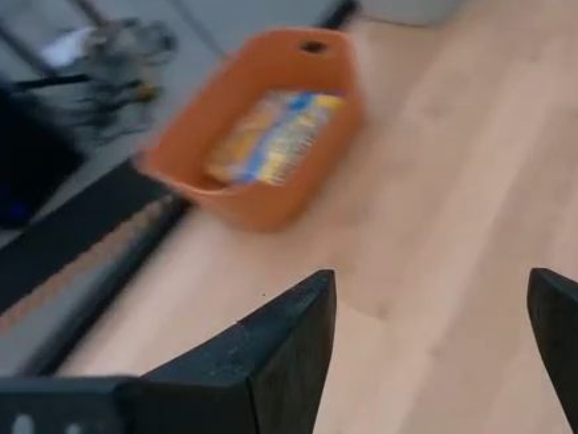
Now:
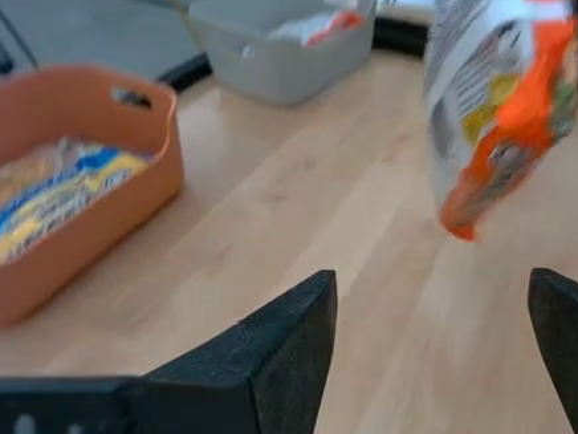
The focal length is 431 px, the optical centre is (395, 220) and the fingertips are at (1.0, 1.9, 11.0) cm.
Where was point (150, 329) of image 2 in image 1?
[370, 224]
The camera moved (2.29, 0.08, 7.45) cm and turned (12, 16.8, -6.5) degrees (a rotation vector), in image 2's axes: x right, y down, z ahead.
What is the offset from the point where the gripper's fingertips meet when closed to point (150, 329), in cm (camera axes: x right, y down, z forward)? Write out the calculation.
In image 1: (370, 224)
Lens distortion: small
With the camera's turn undone = (370, 224) rotated by (-12, -16.8, 6.5) degrees = (229, 309)
Parallax in x = 229 - 150 = 79 px
Pixels from centre = 229 - 395 = -166 px
Depth = (focal length · move right - pixels from centre · move ahead) / parallax = (431 · 2.29 - (-166) · 7.45) / 79 = (986.99 - (-1236.7)) / 79 = 2223.69 / 79 = 28.1 cm
Right of the camera ≈ -16.1 cm
Down from the camera ≈ 7.2 cm
Offset = (right, down, depth) - fingertips = (-16.1, 7.2, 28.1) - (1.0, 1.9, 11.0) = (-17.1, 5.3, 17.1) cm
Between the fingers? no
